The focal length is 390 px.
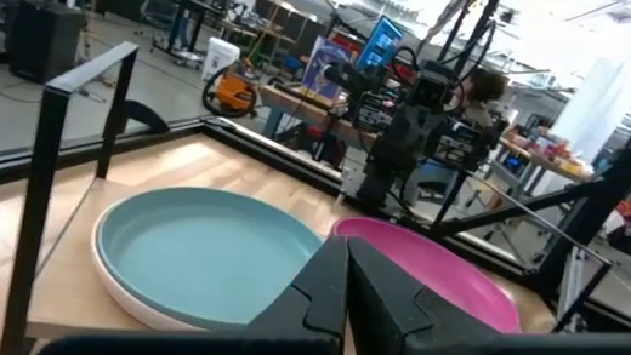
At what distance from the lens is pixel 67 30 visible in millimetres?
3195

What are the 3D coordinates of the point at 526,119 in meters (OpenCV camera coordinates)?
(2.564, -0.709, 4.779)

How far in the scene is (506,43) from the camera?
474.0 centimetres

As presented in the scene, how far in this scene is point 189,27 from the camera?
17.979ft

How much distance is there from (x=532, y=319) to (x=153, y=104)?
3667 mm

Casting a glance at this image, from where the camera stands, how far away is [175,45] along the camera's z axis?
5.50 m

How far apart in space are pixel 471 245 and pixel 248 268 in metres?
0.58

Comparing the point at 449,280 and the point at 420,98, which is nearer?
the point at 449,280

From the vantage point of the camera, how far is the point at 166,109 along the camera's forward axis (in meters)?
3.51

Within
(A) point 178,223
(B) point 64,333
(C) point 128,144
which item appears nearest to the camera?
(B) point 64,333

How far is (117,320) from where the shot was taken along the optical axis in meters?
0.24

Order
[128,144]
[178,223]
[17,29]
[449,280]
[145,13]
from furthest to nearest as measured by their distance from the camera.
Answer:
[145,13]
[17,29]
[128,144]
[449,280]
[178,223]

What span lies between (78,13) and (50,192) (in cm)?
387.4

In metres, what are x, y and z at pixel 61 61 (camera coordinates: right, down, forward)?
(-2.118, -0.970, 3.256)

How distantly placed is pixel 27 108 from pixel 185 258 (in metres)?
2.98

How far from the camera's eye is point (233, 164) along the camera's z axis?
0.71 m

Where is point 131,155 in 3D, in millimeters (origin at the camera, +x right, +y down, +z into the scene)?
(-270, -32, 574)

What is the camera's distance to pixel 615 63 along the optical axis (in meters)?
4.11

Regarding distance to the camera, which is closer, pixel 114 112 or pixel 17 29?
pixel 114 112

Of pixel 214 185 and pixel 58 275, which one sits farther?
pixel 214 185

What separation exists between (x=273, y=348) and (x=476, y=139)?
23.96 inches

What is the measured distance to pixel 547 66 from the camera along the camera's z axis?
4.67m

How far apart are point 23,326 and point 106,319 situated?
0.138 feet
